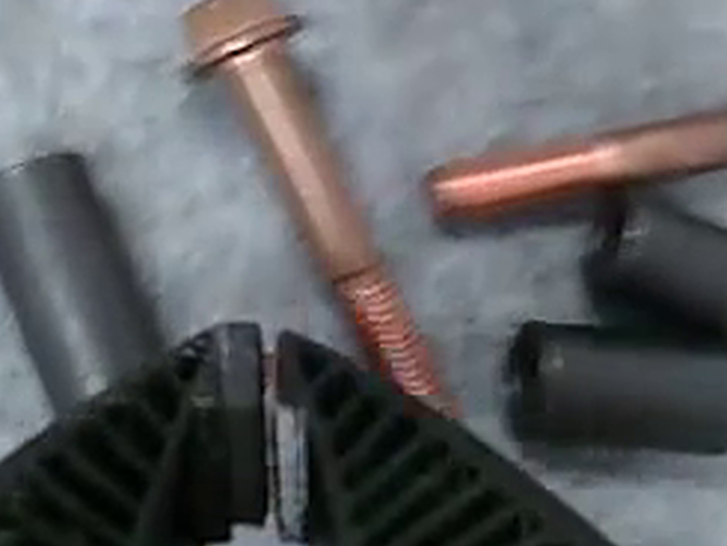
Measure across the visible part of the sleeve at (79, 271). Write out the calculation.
Physical size ~ 1.7 cm
Endpoints: (8, 303), (130, 250)
Size in the image = sqrt((130 - 8)**2 + (303 - 250)**2) = 133 px
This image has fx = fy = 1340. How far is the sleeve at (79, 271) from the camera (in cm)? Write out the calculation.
Depth = focal length * physical size / size in the image = 1340 * 1.7 / 133 = 17.1 cm
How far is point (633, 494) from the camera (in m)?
0.20
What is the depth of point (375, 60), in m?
0.20
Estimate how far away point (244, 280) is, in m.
0.19
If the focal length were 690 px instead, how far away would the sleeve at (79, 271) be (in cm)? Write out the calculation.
Depth = focal length * physical size / size in the image = 690 * 1.7 / 133 = 8.8 cm
